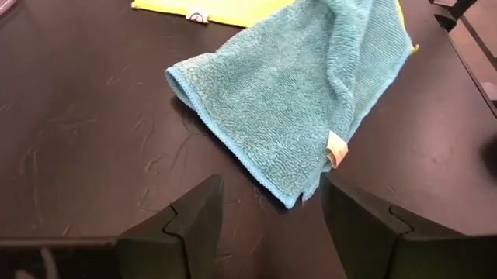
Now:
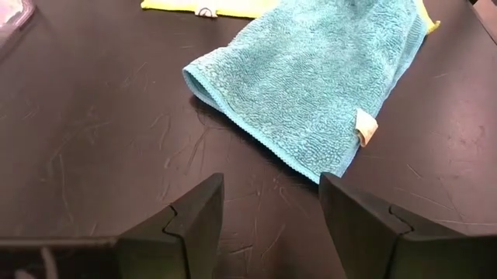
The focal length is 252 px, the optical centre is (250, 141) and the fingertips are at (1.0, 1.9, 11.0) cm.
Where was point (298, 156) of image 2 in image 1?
[265, 169]
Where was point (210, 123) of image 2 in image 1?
[194, 128]
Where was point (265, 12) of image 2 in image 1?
[256, 22]
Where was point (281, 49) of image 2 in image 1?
[267, 60]
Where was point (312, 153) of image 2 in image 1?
[279, 169]
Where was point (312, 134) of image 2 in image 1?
[283, 150]
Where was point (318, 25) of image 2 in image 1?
[304, 42]
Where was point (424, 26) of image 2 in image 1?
[407, 47]
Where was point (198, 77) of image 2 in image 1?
[178, 78]
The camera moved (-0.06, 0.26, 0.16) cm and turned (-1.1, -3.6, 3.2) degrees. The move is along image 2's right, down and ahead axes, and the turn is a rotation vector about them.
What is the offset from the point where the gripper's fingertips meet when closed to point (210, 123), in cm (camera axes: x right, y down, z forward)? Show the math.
In image 1: (194, 128)
Lens distortion: small
Corrected for the turn = (194, 128) rotated by (1.1, 3.6, -3.2) degrees = (210, 126)
Parallax in y = 126 − 123 = 3 px, too small to triangulate
Depth by eye ≈ 19.3 cm
Right of the camera = (x − centre x) × depth / focal length = (210 − 250) × 19.3 / 252 = -3.1 cm
Down from the camera = (y − centre y) × depth / focal length = (123 − 141) × 19.3 / 252 = -1.4 cm
From the fingertips = (right, down, depth) − fingertips = (-3.1, -1.4, 19.3) − (1.0, 1.9, 11.0) = (-4.1, -3.3, 8.3) cm
Between the fingers? no
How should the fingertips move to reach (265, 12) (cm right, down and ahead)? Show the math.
In image 1: (256, 22)
Lens distortion: small
Corrected for the turn = (256, 22) rotated by (1.1, 3.6, -3.2) degrees = (265, 15)
Parallax in y = 15 − 12 = 3 px, too small to triangulate
Depth by eye ≈ 23.8 cm
Right of the camera ≈ 1.4 cm
Down from the camera ≈ -12.4 cm
From the fingertips = (right, down, depth) − fingertips = (1.4, -12.4, 23.8) − (1.0, 1.9, 11.0) = (0.4, -14.3, 12.8) cm
Between the fingers? no
